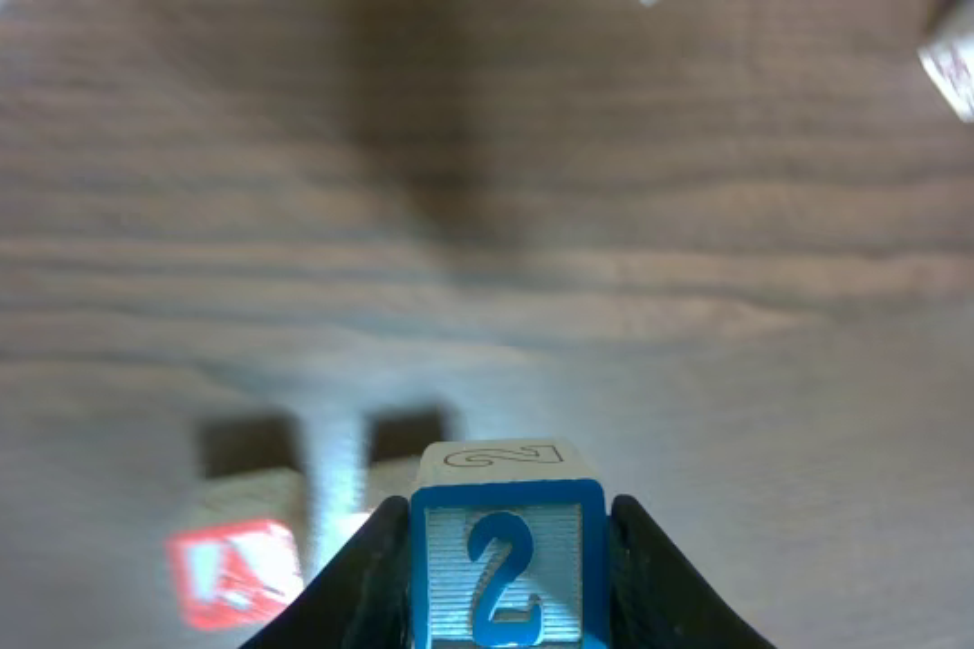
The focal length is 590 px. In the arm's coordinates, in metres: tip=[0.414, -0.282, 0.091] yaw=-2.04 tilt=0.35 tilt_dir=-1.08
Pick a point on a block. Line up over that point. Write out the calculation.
Block: pixel (507, 503)
Where the gripper would land: (492, 532)
Offset right in the image ≈ 0.001 m
Offset up in the image ≈ 0.009 m
Image right, in the arm's axes = (cos(yaw), sin(yaw)) = (cos(-2.04), sin(-2.04)) = (-0.452, -0.892)
Image up, in the arm's axes = (-sin(yaw), cos(yaw)) = (0.892, -0.452)
Move = offset right · image right + offset up · image up = 0.001 · (-0.452, -0.892) + 0.009 · (0.892, -0.452) = (0.008, -0.005) m
Target = tip + move = (0.414, -0.282) + (0.008, -0.005) = (0.422, -0.287) m
Length of the move = √(0.008² + (-0.005)²) = 0.009 m
Lined up before the move (within 0.02 m)? 0.009 < 0.02, so yes
